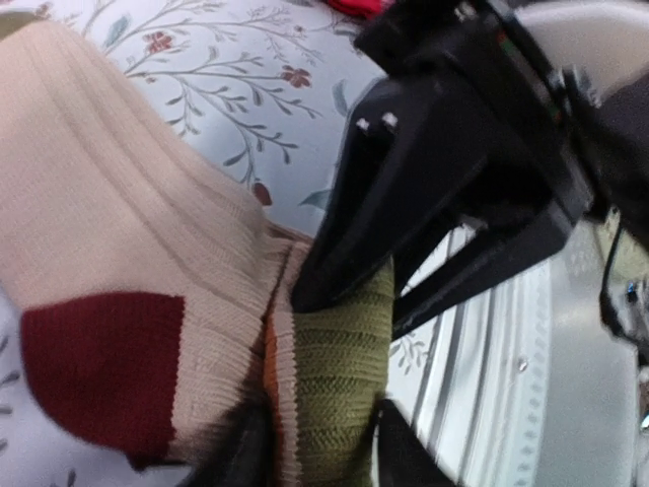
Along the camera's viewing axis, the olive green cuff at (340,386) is 8.3 centimeters out.
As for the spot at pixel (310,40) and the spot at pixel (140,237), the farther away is the spot at pixel (310,40).
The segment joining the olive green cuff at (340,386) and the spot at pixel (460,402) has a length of 10.4 centimeters.
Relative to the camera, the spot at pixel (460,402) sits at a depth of 15.1 centimeters.
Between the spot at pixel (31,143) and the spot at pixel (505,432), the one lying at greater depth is the spot at pixel (505,432).
